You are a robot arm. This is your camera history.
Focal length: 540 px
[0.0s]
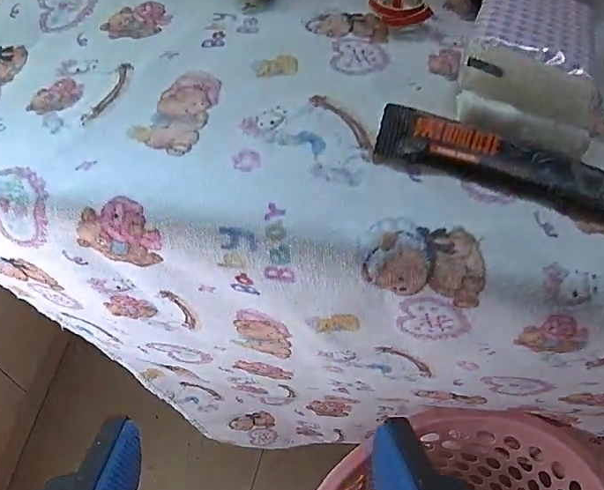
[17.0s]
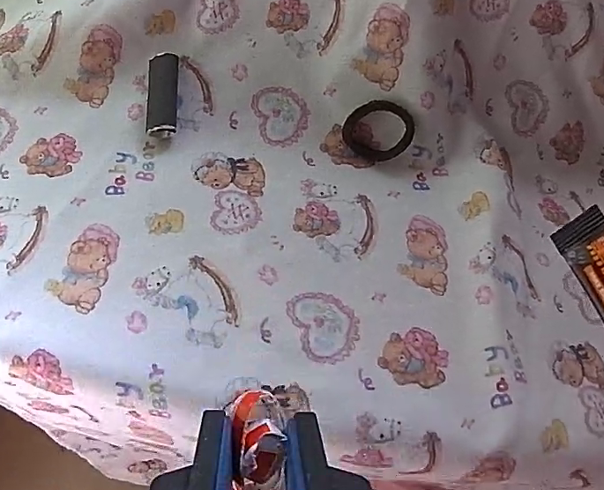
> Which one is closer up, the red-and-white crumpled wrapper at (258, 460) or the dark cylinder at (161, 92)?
red-and-white crumpled wrapper
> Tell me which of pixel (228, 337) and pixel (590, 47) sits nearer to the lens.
pixel (228, 337)
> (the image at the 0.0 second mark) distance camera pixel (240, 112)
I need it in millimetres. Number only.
196
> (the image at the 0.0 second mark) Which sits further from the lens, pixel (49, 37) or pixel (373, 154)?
pixel (49, 37)
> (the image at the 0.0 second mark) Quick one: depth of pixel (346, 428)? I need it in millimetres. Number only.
412
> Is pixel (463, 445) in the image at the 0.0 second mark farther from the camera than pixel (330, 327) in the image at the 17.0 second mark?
Yes
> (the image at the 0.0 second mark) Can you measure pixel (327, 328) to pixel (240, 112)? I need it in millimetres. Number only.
85
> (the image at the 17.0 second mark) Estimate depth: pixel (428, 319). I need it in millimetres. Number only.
254
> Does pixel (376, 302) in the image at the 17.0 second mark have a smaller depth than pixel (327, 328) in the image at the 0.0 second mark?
No
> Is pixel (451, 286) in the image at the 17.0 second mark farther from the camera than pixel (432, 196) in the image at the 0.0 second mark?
Yes
